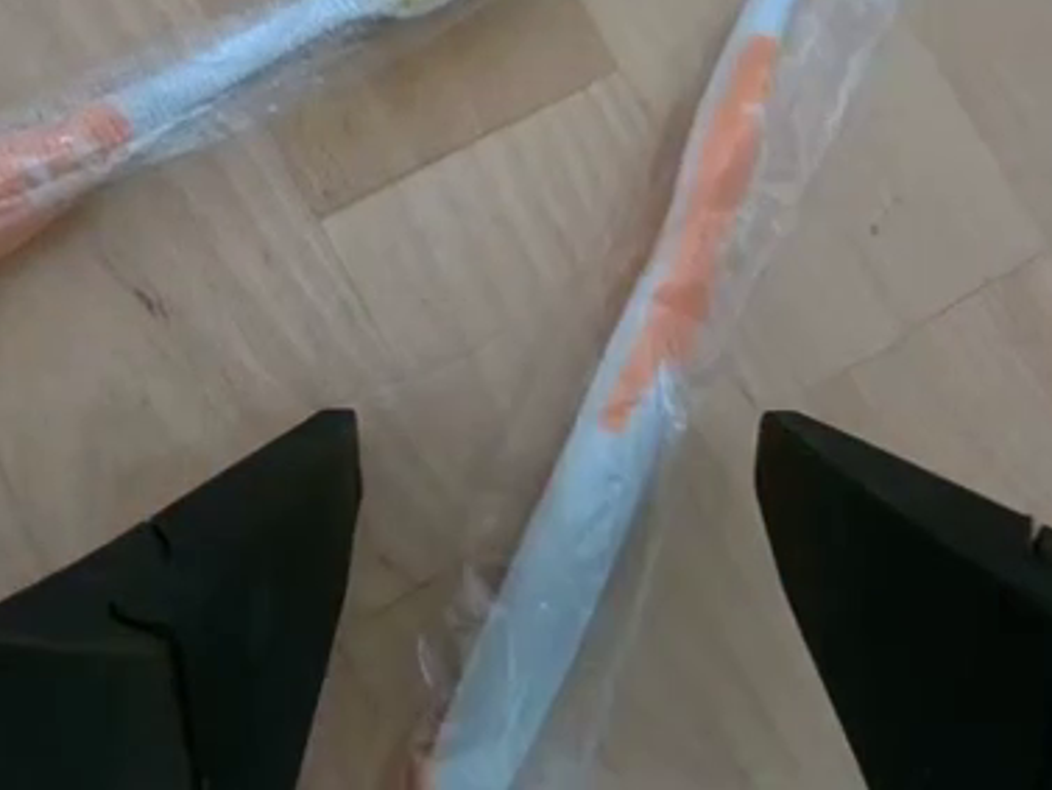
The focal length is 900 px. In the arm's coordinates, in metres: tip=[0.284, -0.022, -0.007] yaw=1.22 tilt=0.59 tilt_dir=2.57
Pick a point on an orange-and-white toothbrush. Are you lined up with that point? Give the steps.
Orange-and-white toothbrush: at (548, 598)
Spot straight below the gripper: (548, 444)
Error right in the image ≈ -0.001 m
Error up in the image ≈ -0.018 m
Image right, in the arm's axes = (cos(yaw), sin(yaw)) = (cos(1.22), sin(1.22)) = (0.344, 0.939)
Image up, in the arm's axes = (-sin(yaw), cos(yaw)) = (-0.939, 0.344)
Move = error right × image right + error up × image up = -0.001 × (0.344, 0.939) + (-0.018) × (-0.939, 0.344) = (0.017, -0.007) m
New position = tip + move = (0.284, -0.022) + (0.017, -0.007) = (0.301, -0.029) m
Distance to move = √(0.017² + (-0.007)²) = 0.018 m
Lined up (within 0.02 m)? 0.018 < 0.02, so yes
